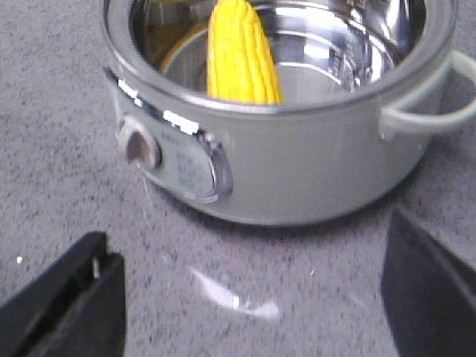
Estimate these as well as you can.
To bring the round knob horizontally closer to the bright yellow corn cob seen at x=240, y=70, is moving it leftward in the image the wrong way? yes
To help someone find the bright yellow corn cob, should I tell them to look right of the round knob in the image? yes
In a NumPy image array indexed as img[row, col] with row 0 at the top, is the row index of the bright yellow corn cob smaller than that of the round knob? yes
